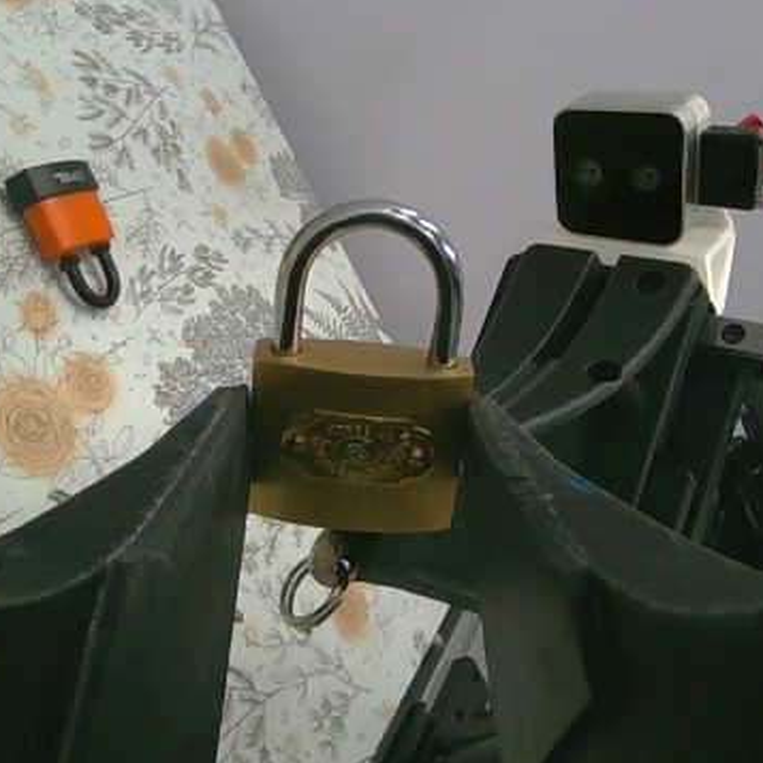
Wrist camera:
Starting at the camera, which would the arm touch after the shorter straight move, the brass padlock at <355, 422> or the orange-and-black padlock at <56, 199>?
Answer: The brass padlock
If something moved straight from the lens to each object at the same pace, which trip, to the orange-and-black padlock at <56, 199> or the brass padlock at <355, 422>, would be slower?
Answer: The orange-and-black padlock
If the robot grabbed the orange-and-black padlock at <56, 199> when it meant to grab the brass padlock at <355, 422>, did it err to the left or right?
Answer: Left
Reading across the image the way English is read, which one comes earlier, the orange-and-black padlock at <56, 199> or the brass padlock at <355, 422>?
Answer: The orange-and-black padlock
